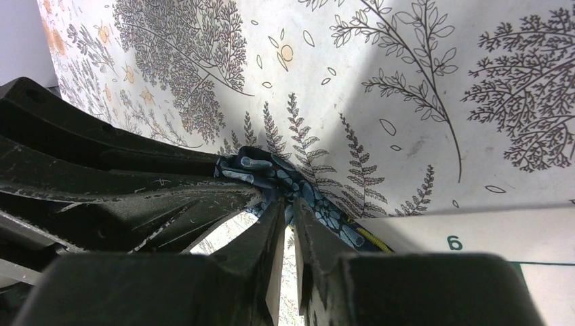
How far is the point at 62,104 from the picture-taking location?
0.140 metres

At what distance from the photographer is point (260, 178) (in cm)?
15.9

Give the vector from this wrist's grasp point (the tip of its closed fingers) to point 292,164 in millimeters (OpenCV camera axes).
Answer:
(2, -19, 14)

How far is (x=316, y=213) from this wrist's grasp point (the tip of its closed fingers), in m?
0.016

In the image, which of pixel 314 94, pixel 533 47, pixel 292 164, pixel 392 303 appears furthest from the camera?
pixel 292 164

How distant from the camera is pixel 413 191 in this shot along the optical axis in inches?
4.82

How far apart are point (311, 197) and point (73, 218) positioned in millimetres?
111

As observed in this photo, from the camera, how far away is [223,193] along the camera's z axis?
15.2 centimetres

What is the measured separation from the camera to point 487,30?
0.088 metres

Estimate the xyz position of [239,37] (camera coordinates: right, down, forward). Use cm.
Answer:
(-2.7, -6.8, 15.5)

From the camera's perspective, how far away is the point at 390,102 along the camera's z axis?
0.115 metres

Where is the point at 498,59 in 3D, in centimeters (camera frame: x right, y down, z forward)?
(6.4, -3.3, 8.9)

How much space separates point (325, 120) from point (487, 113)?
0.212ft

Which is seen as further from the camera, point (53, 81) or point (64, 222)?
point (53, 81)

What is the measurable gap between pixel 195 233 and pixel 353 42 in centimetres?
12.5

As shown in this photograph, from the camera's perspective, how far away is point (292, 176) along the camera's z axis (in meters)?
0.160

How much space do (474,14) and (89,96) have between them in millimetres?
387

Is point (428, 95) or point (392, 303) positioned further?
point (428, 95)

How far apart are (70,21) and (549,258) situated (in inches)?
16.25

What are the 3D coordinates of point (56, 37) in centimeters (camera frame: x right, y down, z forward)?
(-27.5, -15.2, 34.2)

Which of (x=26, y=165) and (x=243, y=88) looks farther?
(x=243, y=88)

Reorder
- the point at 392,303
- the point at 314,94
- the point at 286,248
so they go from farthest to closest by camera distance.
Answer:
1. the point at 286,248
2. the point at 314,94
3. the point at 392,303

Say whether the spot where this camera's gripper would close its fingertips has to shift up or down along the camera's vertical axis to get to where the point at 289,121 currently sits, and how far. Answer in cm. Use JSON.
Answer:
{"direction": "up", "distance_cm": 4.1}

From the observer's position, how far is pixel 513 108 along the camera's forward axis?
91 millimetres

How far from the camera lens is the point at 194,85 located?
19.7 cm

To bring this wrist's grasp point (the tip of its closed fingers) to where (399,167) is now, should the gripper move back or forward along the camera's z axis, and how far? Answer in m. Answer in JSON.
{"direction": "back", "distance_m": 0.027}

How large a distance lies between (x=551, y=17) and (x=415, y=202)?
74 millimetres
